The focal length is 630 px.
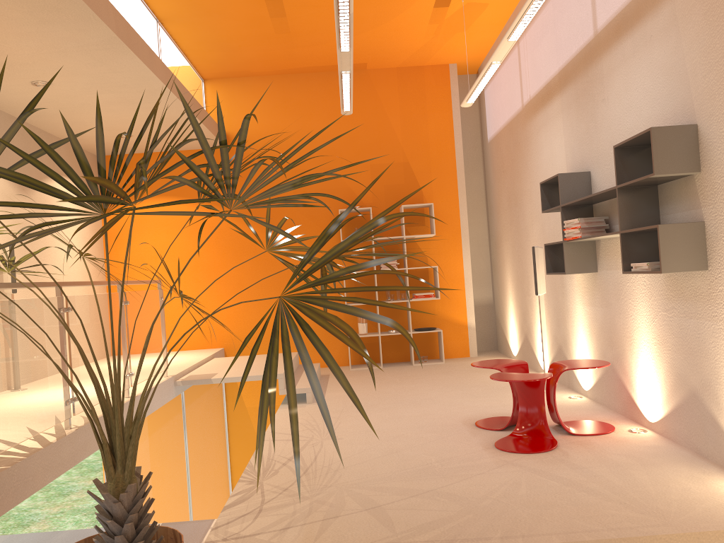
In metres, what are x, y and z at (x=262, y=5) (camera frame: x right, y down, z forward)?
(-0.97, -2.59, 6.10)

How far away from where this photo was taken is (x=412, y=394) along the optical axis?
235 inches

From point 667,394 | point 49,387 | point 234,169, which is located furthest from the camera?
point 667,394

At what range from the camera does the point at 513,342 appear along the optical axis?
7.64 meters

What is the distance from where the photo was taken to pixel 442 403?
5.46 m

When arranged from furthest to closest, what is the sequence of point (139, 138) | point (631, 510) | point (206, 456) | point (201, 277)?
point (201, 277) > point (206, 456) > point (631, 510) > point (139, 138)

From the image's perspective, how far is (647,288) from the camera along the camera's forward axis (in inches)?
160

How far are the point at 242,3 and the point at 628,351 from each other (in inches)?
183

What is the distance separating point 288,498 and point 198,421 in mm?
3715

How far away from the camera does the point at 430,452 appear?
4.00 meters

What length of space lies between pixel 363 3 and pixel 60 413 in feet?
15.3

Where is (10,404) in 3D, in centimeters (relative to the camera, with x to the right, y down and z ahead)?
(-176, 67, 314)

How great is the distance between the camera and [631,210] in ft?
12.6

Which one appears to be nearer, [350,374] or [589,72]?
[589,72]

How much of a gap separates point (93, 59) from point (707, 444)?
4.92m

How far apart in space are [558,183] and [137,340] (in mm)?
3729

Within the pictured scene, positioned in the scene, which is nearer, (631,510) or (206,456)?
(631,510)

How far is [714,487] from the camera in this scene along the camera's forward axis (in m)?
3.08

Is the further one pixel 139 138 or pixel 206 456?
pixel 206 456

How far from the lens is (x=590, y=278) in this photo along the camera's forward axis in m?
5.03

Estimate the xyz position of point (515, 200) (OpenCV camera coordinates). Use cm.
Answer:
(174, -81, 713)

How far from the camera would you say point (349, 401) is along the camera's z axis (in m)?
5.81

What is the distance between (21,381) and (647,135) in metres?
3.64
